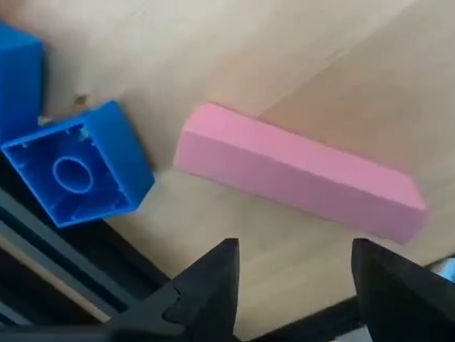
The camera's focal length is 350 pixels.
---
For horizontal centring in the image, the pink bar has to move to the left.
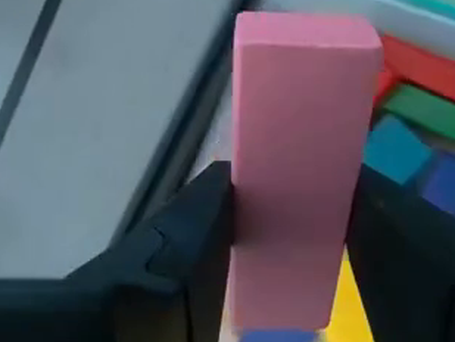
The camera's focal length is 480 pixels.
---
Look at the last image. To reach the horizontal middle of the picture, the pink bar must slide left.
